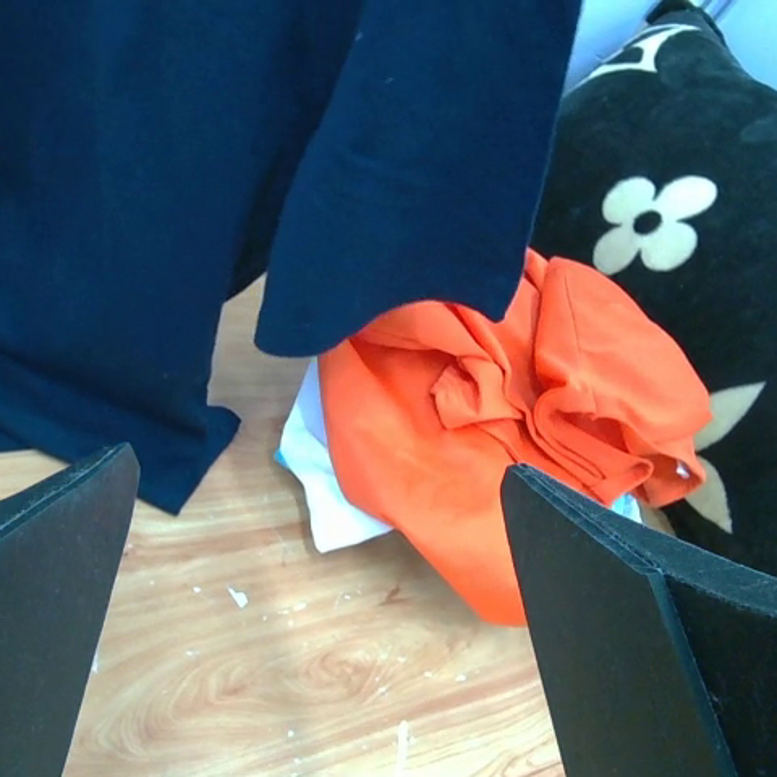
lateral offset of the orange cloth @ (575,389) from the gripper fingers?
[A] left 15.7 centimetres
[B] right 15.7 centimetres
B
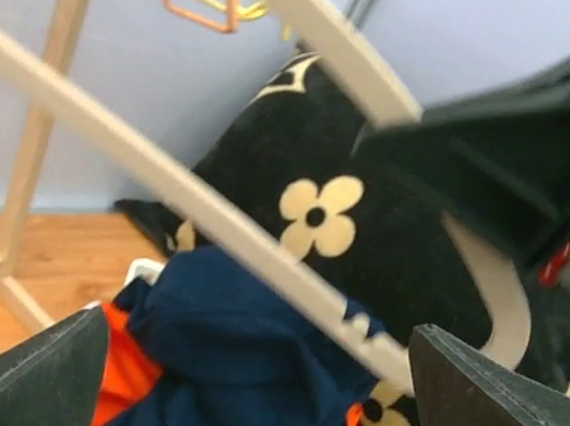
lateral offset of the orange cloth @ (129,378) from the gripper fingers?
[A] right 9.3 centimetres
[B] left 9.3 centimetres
B
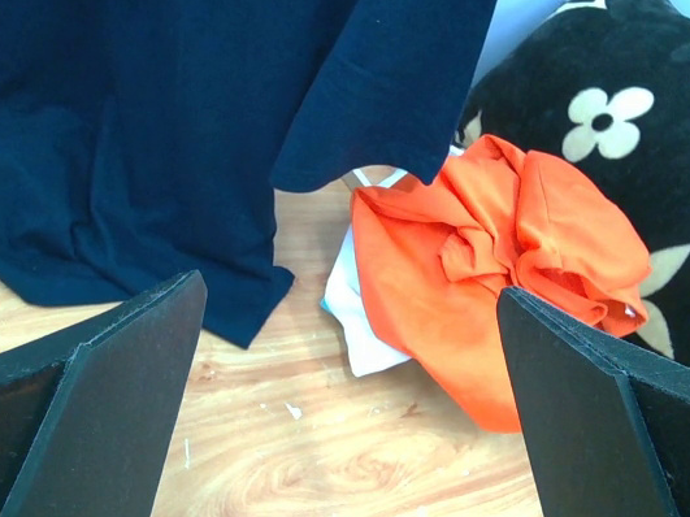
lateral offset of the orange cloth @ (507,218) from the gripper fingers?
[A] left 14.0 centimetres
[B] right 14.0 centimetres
B
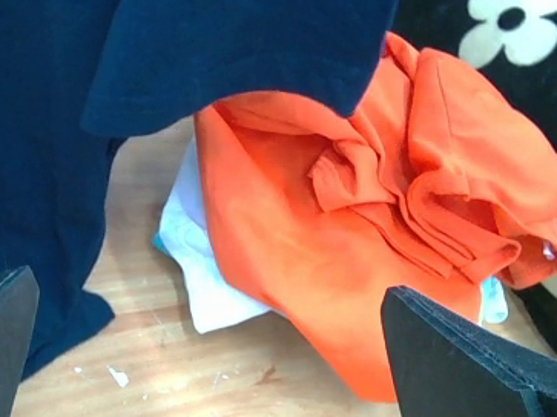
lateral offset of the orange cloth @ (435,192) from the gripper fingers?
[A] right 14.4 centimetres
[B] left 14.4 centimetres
A
